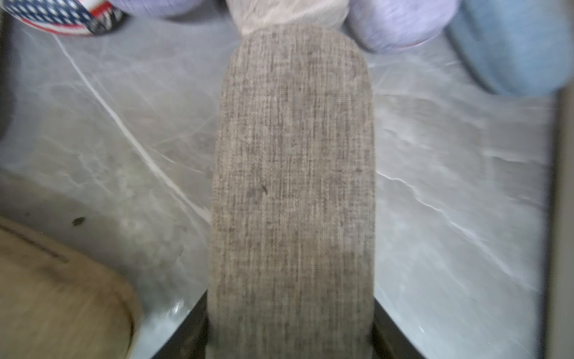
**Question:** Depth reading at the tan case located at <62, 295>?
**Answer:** approximately 85mm

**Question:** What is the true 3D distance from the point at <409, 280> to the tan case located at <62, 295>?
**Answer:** approximately 179mm

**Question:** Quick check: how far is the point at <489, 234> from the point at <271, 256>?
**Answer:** approximately 159mm

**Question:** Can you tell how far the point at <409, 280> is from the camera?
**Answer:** approximately 128mm

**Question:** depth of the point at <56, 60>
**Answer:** approximately 121mm

